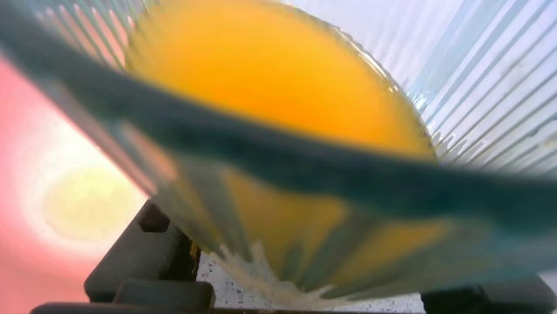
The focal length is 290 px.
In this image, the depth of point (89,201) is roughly 19 cm.
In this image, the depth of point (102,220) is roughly 19 cm.
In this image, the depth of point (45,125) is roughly 20 cm.
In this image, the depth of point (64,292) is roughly 16 cm.
